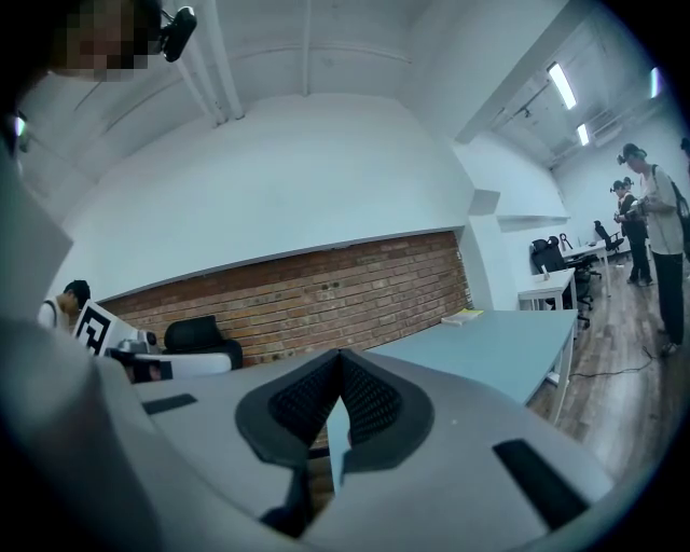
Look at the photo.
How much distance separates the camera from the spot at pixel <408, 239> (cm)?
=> 113.5 centimeters
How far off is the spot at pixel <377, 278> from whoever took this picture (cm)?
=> 105.4 centimeters
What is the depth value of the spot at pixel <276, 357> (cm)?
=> 88.3 centimeters
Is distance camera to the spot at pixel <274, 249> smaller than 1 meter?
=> yes
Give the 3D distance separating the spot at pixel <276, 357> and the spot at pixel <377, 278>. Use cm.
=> 80.9 centimeters
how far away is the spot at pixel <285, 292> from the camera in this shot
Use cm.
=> 95.8 centimeters
